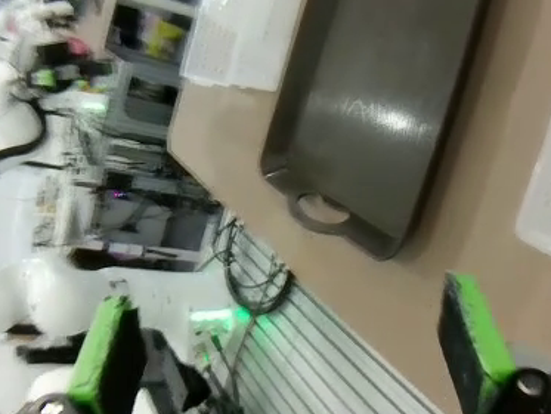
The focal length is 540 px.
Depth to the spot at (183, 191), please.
274cm
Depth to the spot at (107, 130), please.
241cm
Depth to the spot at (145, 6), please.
237cm
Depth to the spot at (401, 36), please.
51cm
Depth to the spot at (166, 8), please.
232cm
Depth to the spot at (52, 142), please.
288cm
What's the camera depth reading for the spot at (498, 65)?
41cm
